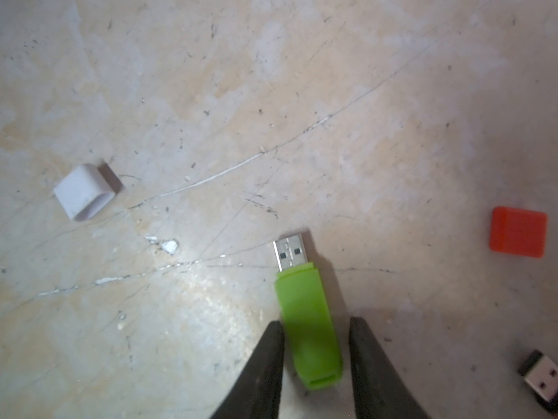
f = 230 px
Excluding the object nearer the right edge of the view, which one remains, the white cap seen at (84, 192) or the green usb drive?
The white cap.

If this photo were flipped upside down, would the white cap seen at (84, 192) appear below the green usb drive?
Yes.

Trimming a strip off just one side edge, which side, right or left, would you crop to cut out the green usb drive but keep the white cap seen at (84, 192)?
Right.

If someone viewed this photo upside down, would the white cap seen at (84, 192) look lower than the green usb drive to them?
Yes.

